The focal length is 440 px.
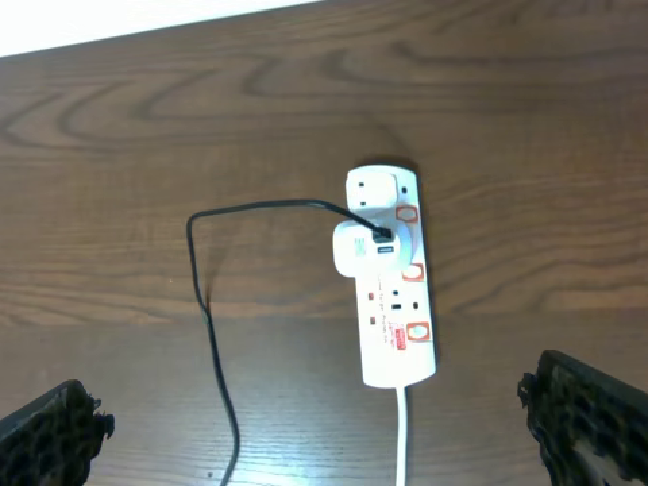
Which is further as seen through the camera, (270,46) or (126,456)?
(270,46)

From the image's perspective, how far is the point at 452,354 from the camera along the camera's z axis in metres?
0.418

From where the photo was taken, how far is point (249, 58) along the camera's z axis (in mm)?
494

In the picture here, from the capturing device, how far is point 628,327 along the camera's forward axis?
1.316ft

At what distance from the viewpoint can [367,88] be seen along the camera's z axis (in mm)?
469

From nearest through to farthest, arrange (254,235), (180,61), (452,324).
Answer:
(452,324)
(254,235)
(180,61)

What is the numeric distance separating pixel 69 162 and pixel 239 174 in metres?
0.218

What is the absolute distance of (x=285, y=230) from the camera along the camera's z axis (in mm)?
458

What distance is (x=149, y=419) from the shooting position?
1.469 feet

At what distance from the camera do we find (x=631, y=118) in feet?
1.407

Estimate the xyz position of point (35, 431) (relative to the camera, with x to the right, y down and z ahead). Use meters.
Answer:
(-0.049, 0.032, 0.071)

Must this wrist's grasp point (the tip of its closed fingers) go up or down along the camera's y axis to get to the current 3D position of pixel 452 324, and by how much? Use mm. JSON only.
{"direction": "down", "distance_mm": 43}

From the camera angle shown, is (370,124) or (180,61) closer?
(370,124)

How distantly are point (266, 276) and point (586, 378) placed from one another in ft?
1.273

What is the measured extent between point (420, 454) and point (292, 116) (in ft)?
1.184

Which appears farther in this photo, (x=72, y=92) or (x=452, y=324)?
(x=72, y=92)

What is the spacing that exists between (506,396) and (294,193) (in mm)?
279

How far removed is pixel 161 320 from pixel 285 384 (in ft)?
0.495

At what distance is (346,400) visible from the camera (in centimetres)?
42.4

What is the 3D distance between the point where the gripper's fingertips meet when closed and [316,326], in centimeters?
34.7

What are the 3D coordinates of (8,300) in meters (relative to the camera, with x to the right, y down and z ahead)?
(-0.373, 0.068, 0.491)

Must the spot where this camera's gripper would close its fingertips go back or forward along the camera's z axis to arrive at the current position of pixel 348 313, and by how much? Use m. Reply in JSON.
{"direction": "forward", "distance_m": 0.342}

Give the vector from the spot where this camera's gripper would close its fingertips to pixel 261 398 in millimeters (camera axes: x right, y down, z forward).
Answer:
(-57, 122, 341)

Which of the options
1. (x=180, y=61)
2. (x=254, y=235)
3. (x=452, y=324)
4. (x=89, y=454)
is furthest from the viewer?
(x=180, y=61)

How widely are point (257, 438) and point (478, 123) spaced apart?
383 mm

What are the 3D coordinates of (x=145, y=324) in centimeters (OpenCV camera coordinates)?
(-19.5, 8.9, 46.4)

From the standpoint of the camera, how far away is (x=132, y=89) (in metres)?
0.509
